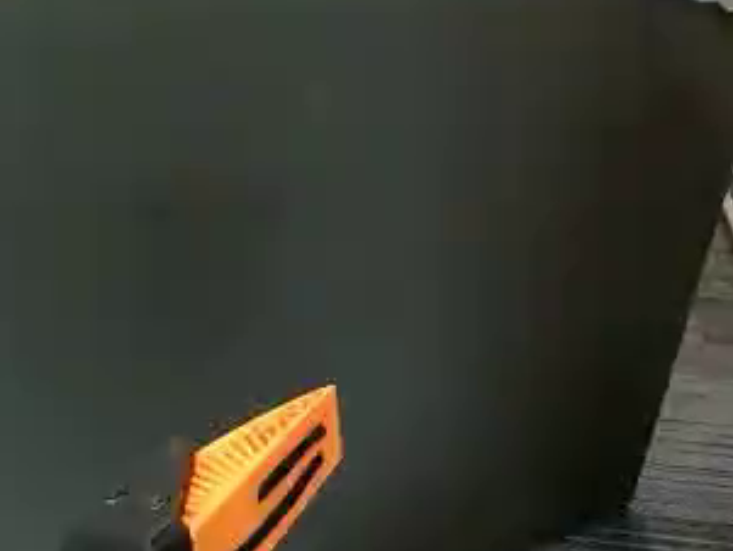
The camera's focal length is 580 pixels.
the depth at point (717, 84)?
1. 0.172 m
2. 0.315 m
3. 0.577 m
3.
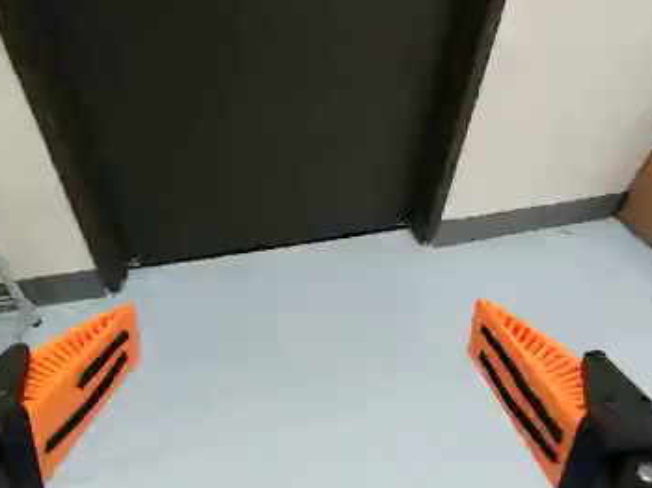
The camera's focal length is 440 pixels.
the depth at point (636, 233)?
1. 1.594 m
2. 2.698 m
1.
